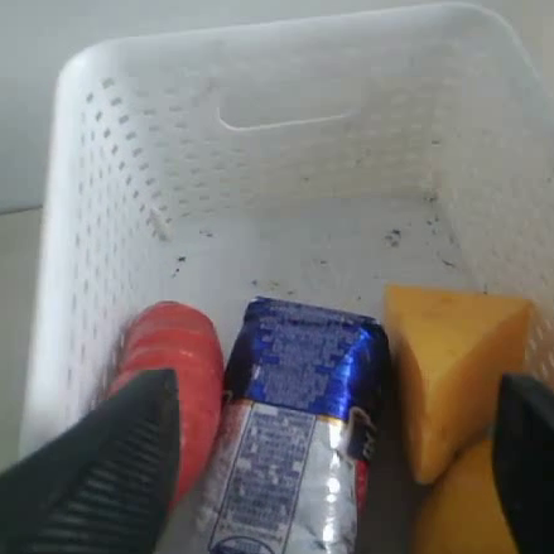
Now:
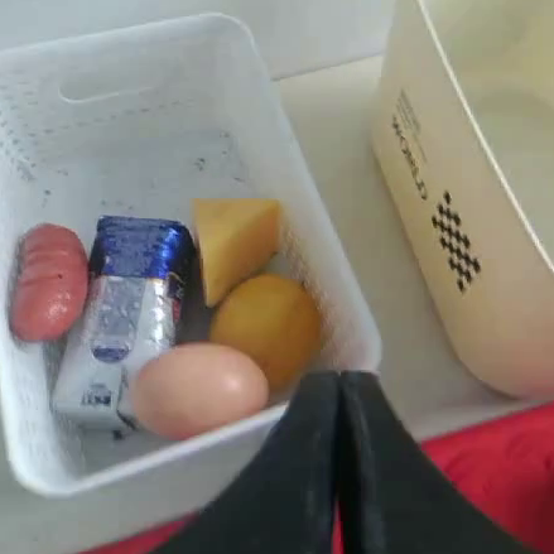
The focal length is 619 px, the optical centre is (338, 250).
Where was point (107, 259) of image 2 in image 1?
[257, 371]
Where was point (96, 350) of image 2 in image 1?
[218, 551]
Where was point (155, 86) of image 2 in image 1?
[352, 116]
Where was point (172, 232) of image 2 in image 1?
[363, 336]
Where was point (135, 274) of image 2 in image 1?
[299, 405]
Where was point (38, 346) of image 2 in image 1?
hidden
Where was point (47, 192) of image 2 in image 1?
[181, 259]
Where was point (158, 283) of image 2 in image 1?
[335, 426]
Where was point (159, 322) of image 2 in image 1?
[333, 505]
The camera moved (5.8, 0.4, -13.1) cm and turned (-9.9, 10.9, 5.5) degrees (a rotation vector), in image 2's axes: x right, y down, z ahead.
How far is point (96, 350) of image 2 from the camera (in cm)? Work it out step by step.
Match in image 1: (218, 551)
Lens distortion: small
Without the rotation = (218, 551) rotated by (9.9, -10.9, -5.5) degrees = (127, 454)
Parallax in y = 454 - 350 = 104 px
Pixels from centre = 454 - 250 = 204 px
Depth = (focal length * move down - pixels from centre * move ahead) / parallax = (619 * 0.4 - 204 * (-13.1)) / 104 = (247.6 - (-2672.4)) / 104 = 2920 / 104 = 28.1 cm
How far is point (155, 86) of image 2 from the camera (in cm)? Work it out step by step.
Match in image 1: (352, 116)
Lens distortion: small
Without the rotation = (352, 116) rotated by (9.9, -10.9, -5.5) degrees = (211, 0)
Parallax in y = 0 - 86 = -86 px
Pixels from centre = 0 - 250 = -250 px
Depth = (focal length * move down - pixels from centre * move ahead) / parallax = (619 * 0.4 - (-250) * (-13.1)) / (-86) = (247.6 - 3275) / (-86) = -3027.4 / (-86) = 35.2 cm
